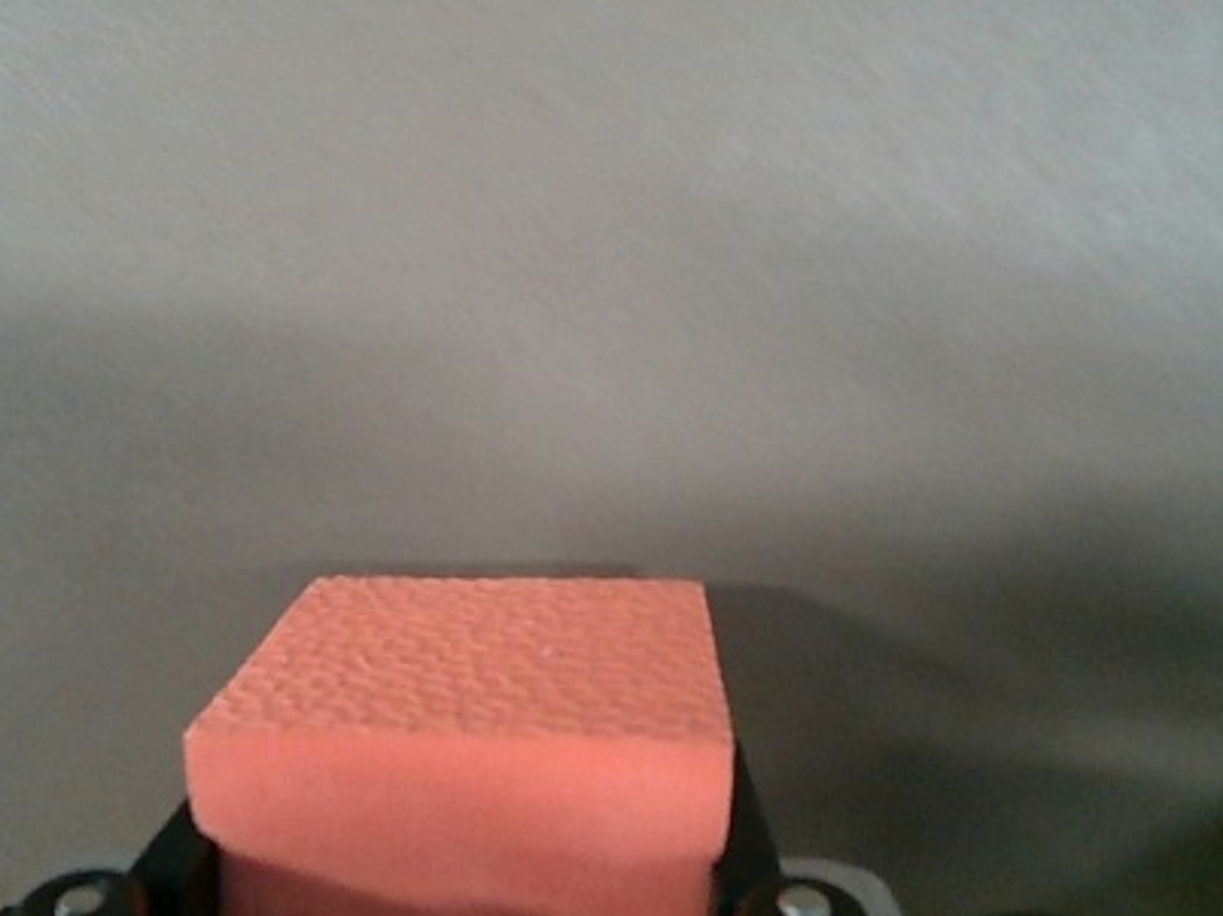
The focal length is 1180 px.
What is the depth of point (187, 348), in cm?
19.5
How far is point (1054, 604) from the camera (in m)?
0.201
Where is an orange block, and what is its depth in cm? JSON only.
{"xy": [463, 780], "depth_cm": 12.8}
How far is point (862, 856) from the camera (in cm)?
20.5
